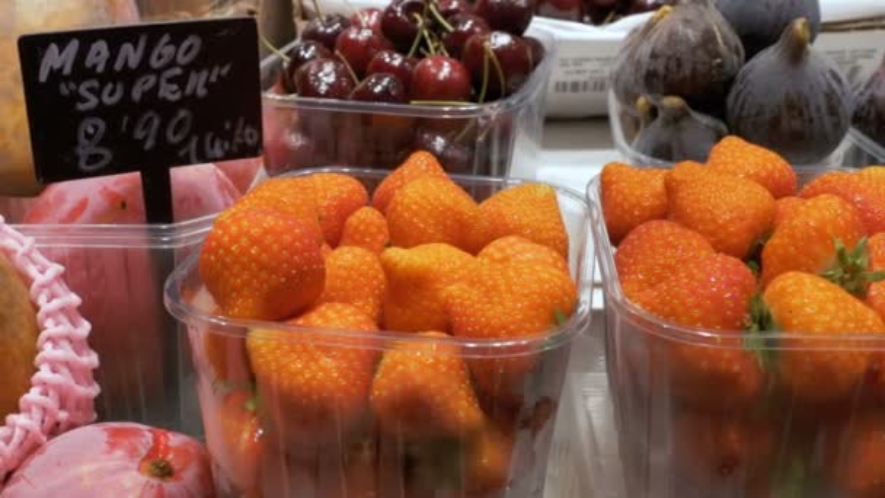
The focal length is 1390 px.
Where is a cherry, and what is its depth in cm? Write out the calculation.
Location: (498, 63)
Edge pixels: (467, 41), (524, 82)
Span in the image = √((524 - 467)² + (82 - 41)²) = 70 px
True span ≈ 3.1 cm
Depth = focal length × true span / span in the image = 1390 × 3.1 / 70 = 61.6 cm
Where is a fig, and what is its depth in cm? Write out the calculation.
Location: (791, 99)
Edge pixels: (783, 31), (805, 163)
Span in the image = √((805 - 783)² + (163 - 31)²) = 134 px
True span ≈ 5.4 cm
Depth = focal length × true span / span in the image = 1390 × 5.4 / 134 = 56.0 cm
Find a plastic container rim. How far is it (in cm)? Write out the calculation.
Location: (405, 338)
Edge pixels: (166, 306), (588, 289)
Span in the image = √((588 - 166)² + (306 - 289)²) = 422 px
True span ≈ 12.3 cm
Depth = focal length × true span / span in the image = 1390 × 12.3 / 422 = 40.5 cm
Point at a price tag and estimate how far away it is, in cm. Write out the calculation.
Location: (141, 99)
Edge pixels: (28, 111), (258, 88)
Span in the image = √((258 - 28)² + (111 - 88)²) = 231 px
True span ≈ 7.7 cm
Depth = focal length × true span / span in the image = 1390 × 7.7 / 231 = 46.3 cm
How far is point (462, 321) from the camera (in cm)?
41.1
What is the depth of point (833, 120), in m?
0.565
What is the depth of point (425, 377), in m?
0.396
